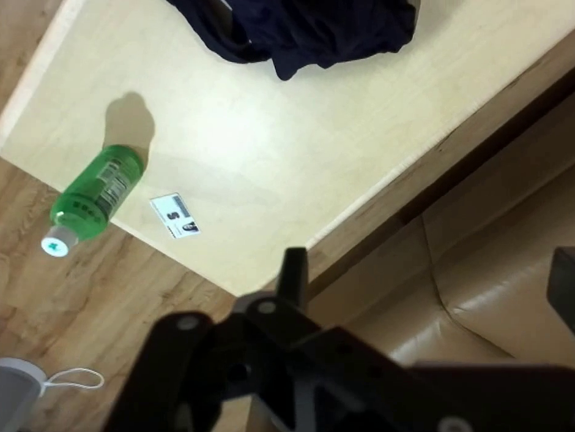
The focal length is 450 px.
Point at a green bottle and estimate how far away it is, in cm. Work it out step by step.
Location: (97, 190)
Edges: (71, 183), (110, 219)
Span in the image = √((110 − 71)² + (219 − 183)²) = 53 px
True span ≈ 6.9 cm
Depth = focal length × true span / span in the image = 450 × 6.9 / 53 = 58.6 cm
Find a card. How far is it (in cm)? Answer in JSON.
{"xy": [174, 216], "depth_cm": 77.7}
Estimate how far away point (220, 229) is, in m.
0.796
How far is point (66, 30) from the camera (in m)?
0.591
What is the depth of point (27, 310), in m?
1.619
